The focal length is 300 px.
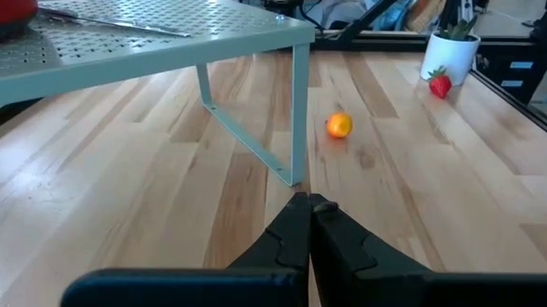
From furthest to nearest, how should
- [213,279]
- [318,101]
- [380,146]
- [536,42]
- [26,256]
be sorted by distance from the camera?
[536,42]
[318,101]
[380,146]
[26,256]
[213,279]

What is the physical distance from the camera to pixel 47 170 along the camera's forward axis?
32.6 centimetres

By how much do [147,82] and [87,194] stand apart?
0.930ft

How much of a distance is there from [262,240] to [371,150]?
12.16 inches

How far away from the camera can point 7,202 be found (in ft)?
0.940

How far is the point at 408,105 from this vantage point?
0.452 meters

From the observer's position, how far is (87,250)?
9.51 inches

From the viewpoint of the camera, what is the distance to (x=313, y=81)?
52.8 centimetres

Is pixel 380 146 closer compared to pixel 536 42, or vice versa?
pixel 380 146

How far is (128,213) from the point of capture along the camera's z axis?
27.5 cm

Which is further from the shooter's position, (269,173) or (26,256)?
(269,173)

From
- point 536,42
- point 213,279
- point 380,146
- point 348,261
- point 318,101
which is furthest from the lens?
point 536,42

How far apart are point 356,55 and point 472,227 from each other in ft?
1.559

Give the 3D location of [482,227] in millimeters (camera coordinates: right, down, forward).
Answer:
(184, 65, 257)

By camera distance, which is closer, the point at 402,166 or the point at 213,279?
the point at 213,279

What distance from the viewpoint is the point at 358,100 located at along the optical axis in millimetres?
464

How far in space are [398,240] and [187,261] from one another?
6.83 inches

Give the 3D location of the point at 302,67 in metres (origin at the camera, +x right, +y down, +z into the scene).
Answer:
(0.022, -0.066, 0.232)

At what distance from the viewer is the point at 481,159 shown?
33.8 centimetres

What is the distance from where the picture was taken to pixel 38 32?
204 mm

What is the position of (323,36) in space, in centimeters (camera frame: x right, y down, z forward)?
(11.3, -26.3, 67.8)

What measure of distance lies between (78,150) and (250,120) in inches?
8.33

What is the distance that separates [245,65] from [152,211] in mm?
395
